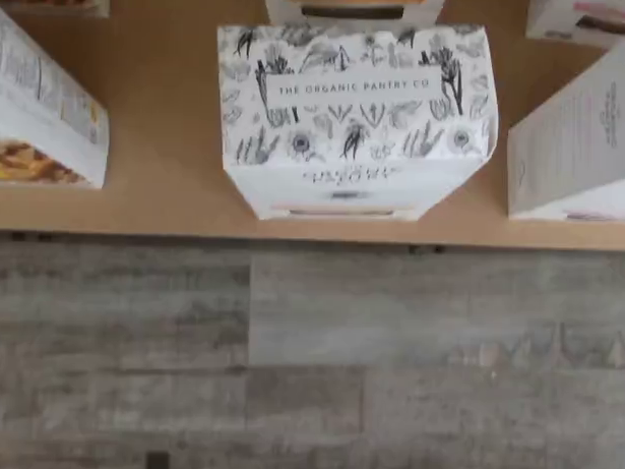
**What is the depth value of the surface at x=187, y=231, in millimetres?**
Approx. 454 millimetres

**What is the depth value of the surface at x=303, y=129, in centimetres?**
Approx. 27.2 centimetres

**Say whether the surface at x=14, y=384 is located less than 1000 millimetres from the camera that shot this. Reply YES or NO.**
YES

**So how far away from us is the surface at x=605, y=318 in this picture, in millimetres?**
Approx. 517 millimetres

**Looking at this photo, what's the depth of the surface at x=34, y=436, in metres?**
Approx. 0.508 metres

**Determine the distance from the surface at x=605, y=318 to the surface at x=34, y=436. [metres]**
Approx. 0.486 metres

